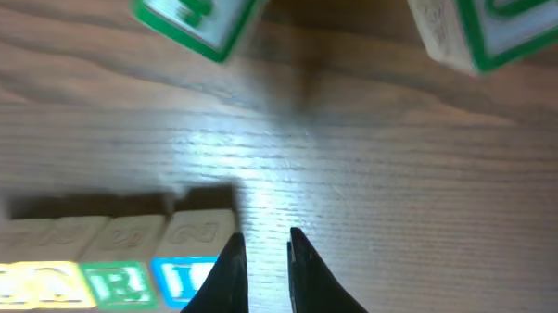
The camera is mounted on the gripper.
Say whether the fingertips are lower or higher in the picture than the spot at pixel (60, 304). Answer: higher
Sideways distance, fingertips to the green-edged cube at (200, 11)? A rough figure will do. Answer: left: 15 millimetres
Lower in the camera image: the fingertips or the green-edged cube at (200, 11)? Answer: the fingertips
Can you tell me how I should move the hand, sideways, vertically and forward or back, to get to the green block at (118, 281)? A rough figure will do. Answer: left: 59 millimetres, then down: 34 millimetres, then forward: 18 millimetres
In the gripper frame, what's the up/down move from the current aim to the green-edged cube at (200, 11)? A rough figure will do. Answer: up: 70 millimetres
